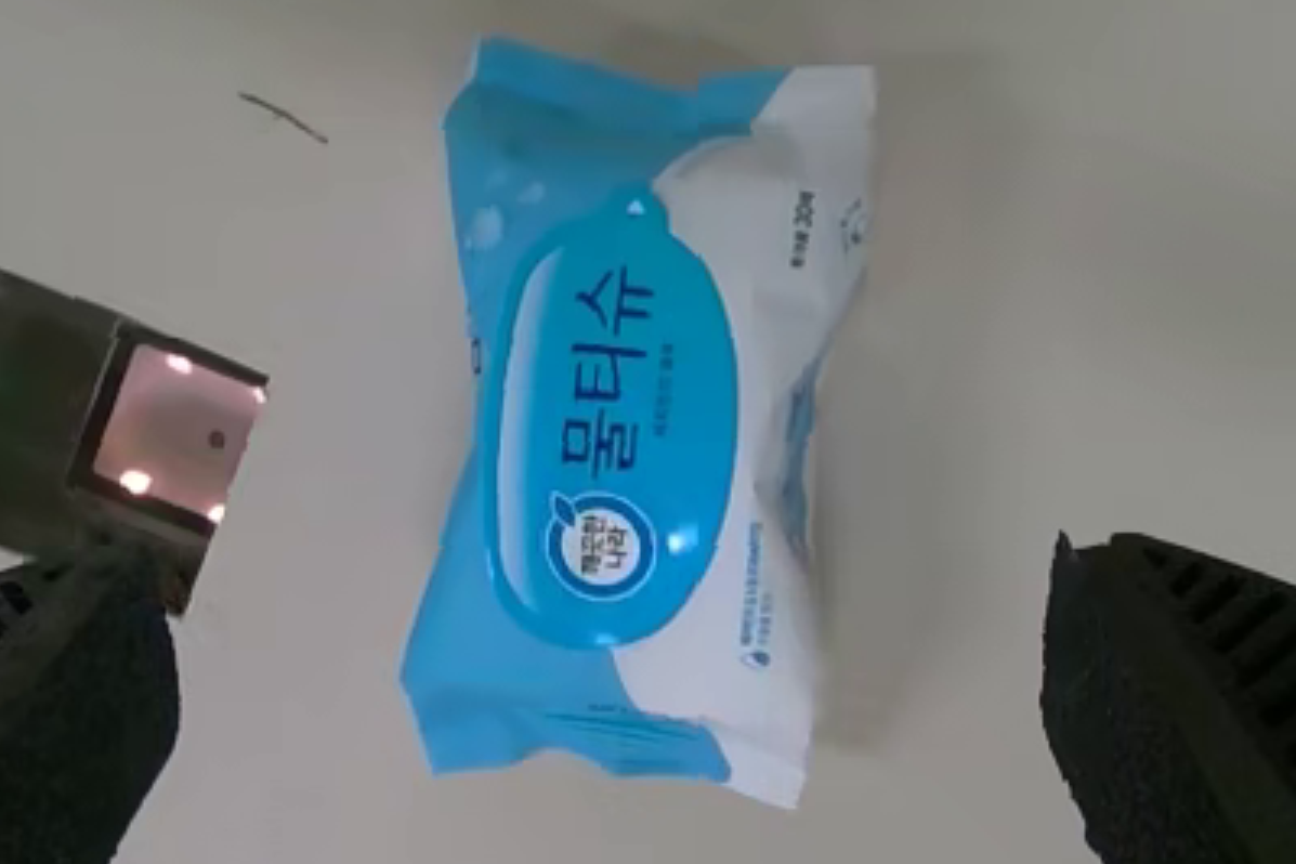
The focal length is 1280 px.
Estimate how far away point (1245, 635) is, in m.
0.097
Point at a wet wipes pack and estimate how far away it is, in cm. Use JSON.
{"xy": [657, 241], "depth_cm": 23.1}
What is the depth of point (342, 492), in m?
0.291
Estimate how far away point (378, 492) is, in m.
0.290
